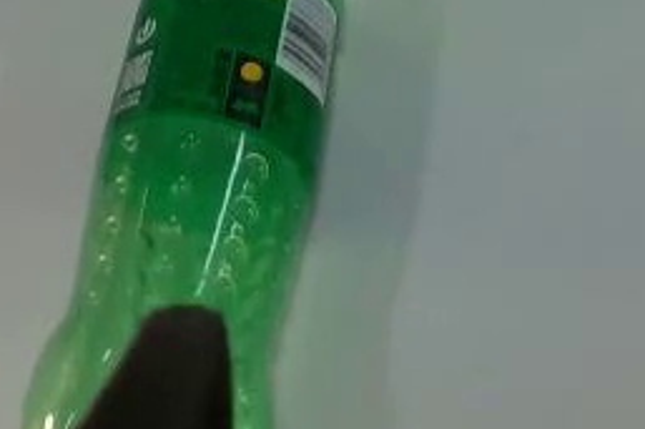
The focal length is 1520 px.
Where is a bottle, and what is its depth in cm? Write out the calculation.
Location: (214, 134)
Edge pixels: (108, 128), (316, 175)
Apparent size = √((316 − 108)² + (175 − 128)²) = 213 px
True size ≈ 5.8 cm
Distance from the camera = focal length × true size / apparent size = 1520 × 5.8 / 213 = 41.4 cm
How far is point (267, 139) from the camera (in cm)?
40.5
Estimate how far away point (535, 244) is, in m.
0.44
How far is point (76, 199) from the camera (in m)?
0.46
